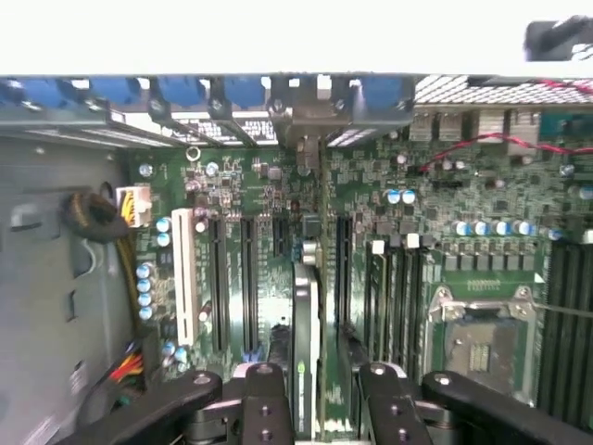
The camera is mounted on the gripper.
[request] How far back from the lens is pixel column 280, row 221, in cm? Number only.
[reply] 23.3
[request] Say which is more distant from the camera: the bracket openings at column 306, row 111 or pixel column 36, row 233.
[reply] pixel column 36, row 233
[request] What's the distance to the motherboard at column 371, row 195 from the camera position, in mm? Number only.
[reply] 235
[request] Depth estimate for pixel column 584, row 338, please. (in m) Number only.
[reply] 0.249
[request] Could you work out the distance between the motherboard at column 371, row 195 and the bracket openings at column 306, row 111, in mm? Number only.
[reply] 122
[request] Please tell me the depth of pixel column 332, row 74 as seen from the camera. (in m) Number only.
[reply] 0.082
